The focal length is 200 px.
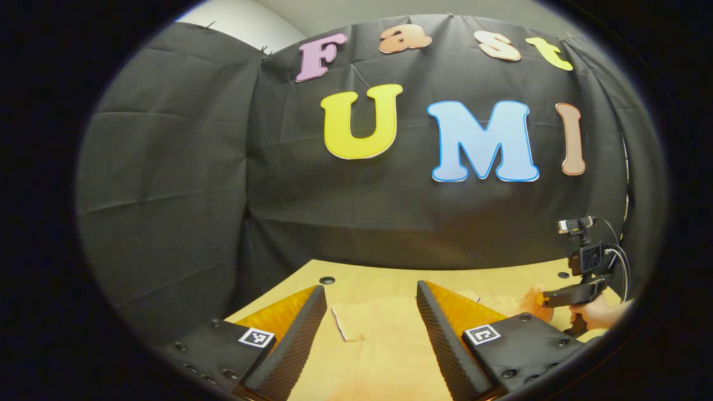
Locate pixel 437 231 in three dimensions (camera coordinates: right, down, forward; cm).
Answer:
(29.1, 12.9, 67.0)

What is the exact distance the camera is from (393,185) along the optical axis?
2.376ft

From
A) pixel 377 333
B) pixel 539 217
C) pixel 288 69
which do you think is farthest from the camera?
pixel 288 69

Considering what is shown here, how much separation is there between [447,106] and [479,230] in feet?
1.779

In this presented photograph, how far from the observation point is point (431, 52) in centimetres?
60.7

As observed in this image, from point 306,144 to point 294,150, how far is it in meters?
0.067

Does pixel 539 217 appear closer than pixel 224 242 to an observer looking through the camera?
Yes

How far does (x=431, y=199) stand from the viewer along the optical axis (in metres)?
0.675

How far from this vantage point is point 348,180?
786 millimetres

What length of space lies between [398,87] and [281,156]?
656 millimetres

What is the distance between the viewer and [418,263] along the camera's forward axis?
70.5 cm

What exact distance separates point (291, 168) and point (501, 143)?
0.895 metres

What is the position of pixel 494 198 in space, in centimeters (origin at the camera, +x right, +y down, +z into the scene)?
(49.0, -0.6, 58.7)

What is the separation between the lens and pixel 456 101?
0.608m

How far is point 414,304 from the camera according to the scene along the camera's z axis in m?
0.488

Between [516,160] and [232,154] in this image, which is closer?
[516,160]

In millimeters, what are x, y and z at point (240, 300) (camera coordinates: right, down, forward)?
(-666, 638, 851)

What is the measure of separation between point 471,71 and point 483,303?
3.257 feet

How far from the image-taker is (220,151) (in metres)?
0.870

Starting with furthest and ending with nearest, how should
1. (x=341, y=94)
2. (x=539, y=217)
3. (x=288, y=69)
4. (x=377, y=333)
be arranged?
1. (x=288, y=69)
2. (x=341, y=94)
3. (x=539, y=217)
4. (x=377, y=333)

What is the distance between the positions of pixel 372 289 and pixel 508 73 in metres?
1.151

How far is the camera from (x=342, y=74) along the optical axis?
0.812 m

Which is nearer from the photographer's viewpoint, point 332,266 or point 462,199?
point 462,199
